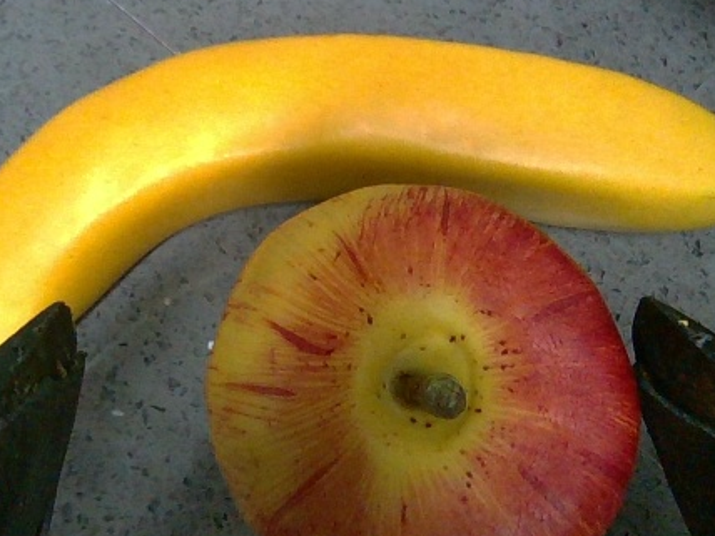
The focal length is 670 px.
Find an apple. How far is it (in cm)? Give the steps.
Location: (423, 389)
Endpoints: (207, 373), (632, 373)
Apparent size = 632 - 207 = 425 px
Actual size: about 6.0 cm
Depth = focal length * actual size / apparent size = 670 * 6.0 / 425 = 9.5 cm
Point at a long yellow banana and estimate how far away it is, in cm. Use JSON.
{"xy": [211, 131], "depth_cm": 15.4}
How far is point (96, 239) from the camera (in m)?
0.152
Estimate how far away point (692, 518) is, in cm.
8.6
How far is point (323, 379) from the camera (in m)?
0.091
